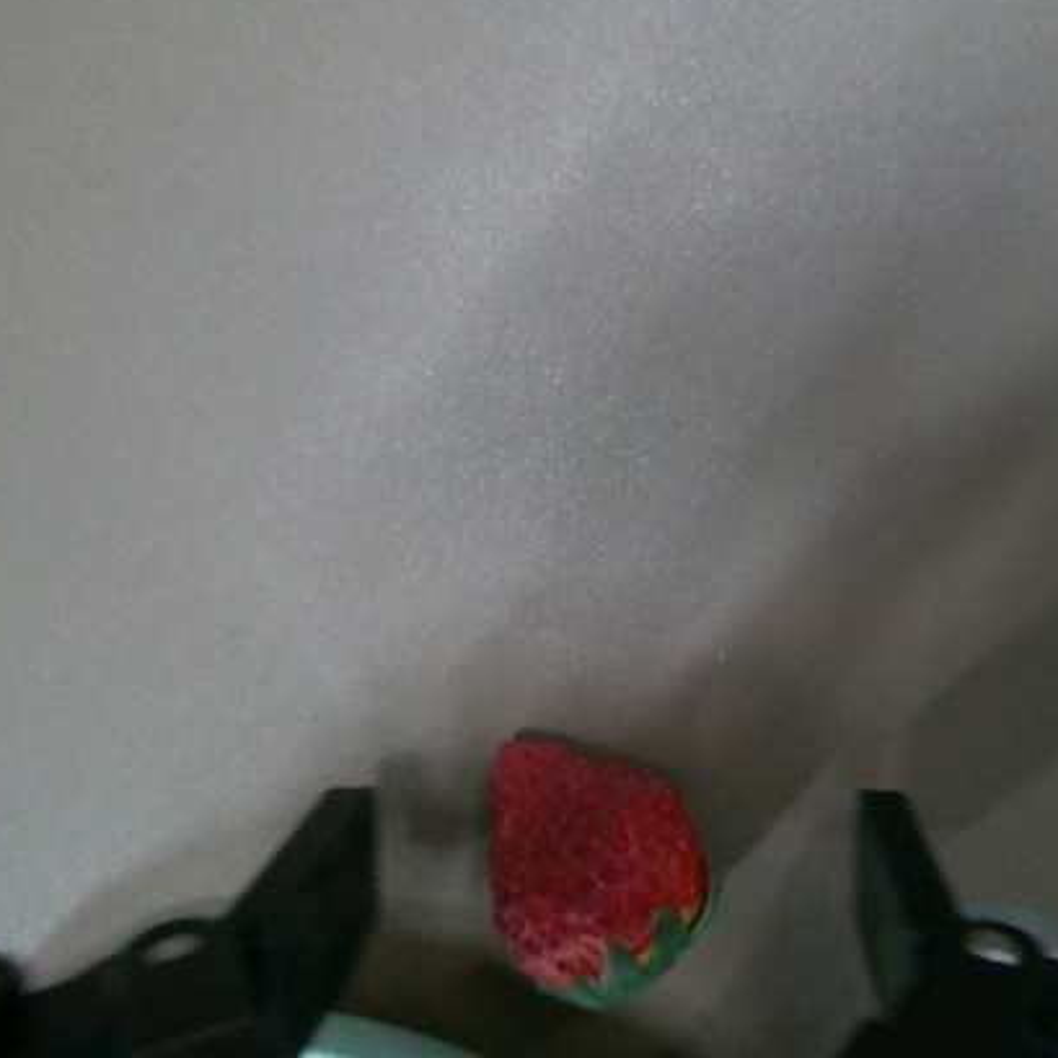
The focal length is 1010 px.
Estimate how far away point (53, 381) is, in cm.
15.9
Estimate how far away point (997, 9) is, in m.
0.14
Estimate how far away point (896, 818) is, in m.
0.14
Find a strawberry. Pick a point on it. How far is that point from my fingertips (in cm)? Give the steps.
Where the fingertips would meet: at (615, 827), depth ≈ 16.4 cm
Strawberry: at (604, 896), depth ≈ 13.9 cm
Forward = object depth − fingertip depth = 13.9 − 16.4 = -2.5 cm
Right of the fingertips ≈ 0.0 cm
Down from the fingertips ≈ 0.0 cm
Distance = √(forward² + right² + down²) = √((-2.5)² + 0.0² + 0.0²) = 2.5 cm
